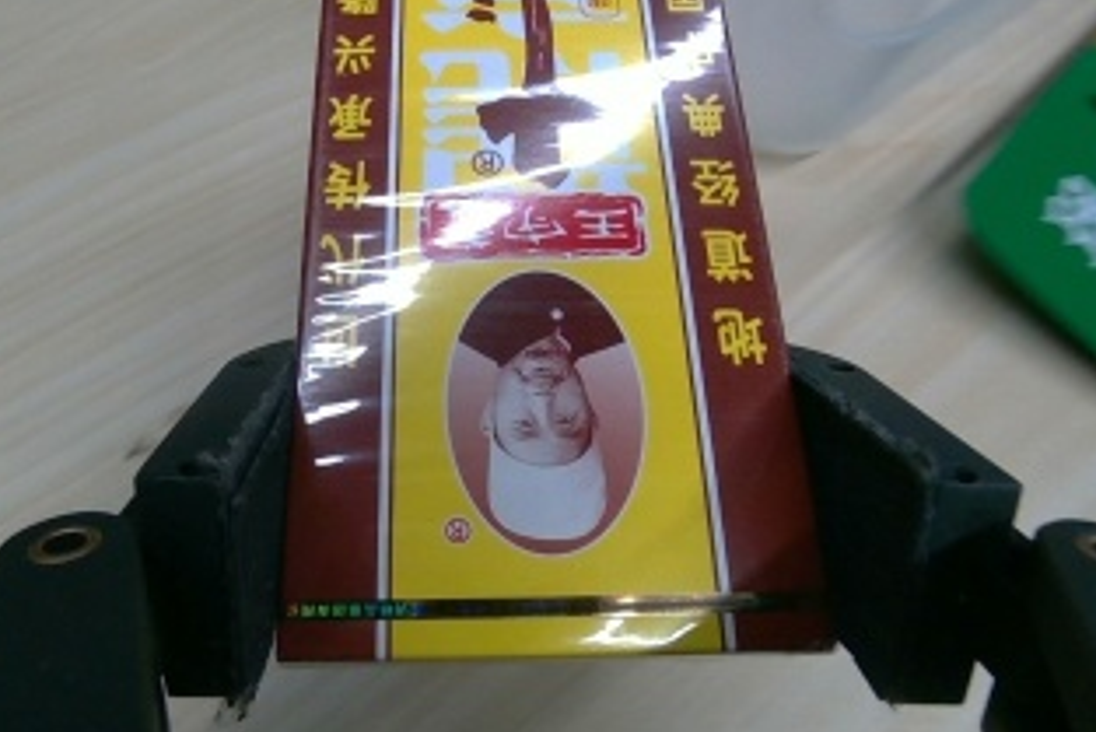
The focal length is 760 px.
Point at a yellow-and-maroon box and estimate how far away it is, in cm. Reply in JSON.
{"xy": [548, 492], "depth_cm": 7.6}
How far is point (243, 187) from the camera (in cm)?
21.4
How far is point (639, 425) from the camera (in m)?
0.08
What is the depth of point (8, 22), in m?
0.24
